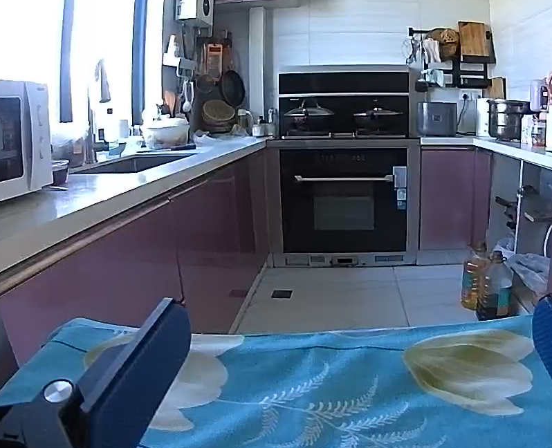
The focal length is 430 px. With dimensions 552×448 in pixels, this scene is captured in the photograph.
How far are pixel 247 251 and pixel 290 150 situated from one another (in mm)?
660

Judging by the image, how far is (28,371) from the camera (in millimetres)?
361

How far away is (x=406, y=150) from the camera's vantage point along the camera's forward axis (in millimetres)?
2319

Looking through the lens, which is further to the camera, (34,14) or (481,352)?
(34,14)

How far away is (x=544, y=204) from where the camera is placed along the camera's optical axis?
150.1 cm

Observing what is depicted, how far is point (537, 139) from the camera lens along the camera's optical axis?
5.569 ft

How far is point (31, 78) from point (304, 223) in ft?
5.563

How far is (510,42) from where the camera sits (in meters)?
2.228

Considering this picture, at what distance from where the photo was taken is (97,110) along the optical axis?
156.8 cm

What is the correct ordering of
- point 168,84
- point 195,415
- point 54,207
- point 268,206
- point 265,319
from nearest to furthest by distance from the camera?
point 195,415, point 54,207, point 265,319, point 168,84, point 268,206

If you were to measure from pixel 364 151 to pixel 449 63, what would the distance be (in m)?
0.978

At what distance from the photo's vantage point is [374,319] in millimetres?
1919

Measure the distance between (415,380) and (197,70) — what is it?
8.407 feet

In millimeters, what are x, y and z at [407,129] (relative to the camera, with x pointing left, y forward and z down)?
(-804, 2494, -580)

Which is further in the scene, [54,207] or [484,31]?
[484,31]

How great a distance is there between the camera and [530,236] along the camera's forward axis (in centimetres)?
162.1

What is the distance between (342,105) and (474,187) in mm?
964

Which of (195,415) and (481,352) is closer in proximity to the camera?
(195,415)

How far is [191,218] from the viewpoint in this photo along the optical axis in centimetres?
134.0

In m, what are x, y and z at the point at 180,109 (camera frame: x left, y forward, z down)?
(0.562, 2.356, -0.638)

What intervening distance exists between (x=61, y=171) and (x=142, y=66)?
1428 millimetres

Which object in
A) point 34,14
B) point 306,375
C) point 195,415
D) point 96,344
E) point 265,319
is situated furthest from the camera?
point 265,319

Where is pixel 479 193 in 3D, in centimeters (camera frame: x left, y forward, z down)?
(-117.1, 226.8, -16.2)
